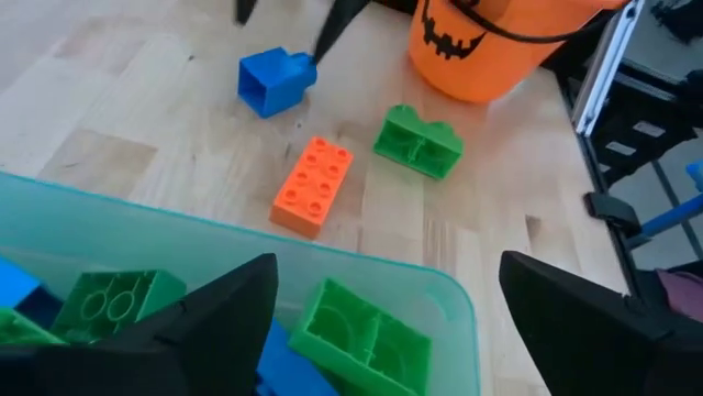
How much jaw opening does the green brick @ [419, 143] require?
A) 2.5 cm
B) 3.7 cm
B
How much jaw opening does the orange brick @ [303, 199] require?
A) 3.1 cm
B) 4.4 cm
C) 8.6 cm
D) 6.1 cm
A
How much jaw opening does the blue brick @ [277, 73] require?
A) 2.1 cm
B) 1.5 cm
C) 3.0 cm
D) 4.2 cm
D
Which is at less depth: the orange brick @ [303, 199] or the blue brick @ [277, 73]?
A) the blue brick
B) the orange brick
B
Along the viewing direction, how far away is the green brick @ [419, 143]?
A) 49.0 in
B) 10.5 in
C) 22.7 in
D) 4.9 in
B
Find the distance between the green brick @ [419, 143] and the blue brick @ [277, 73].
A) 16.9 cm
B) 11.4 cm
B
